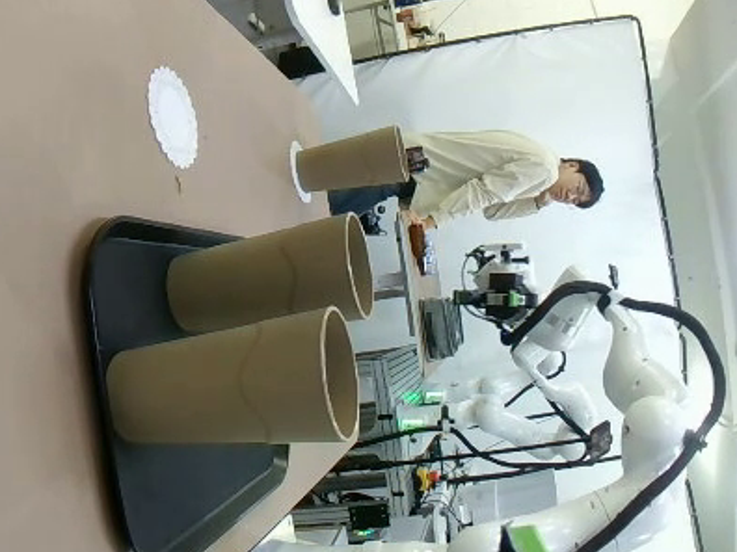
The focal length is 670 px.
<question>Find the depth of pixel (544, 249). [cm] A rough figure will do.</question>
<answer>357</answer>
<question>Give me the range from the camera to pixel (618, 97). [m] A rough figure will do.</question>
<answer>3.41</answer>
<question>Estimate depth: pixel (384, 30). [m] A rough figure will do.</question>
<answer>3.91</answer>
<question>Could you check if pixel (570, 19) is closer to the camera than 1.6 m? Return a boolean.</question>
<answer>False</answer>
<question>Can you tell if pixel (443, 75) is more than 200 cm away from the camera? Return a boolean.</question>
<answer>True</answer>
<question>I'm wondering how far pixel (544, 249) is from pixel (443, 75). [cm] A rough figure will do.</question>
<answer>109</answer>
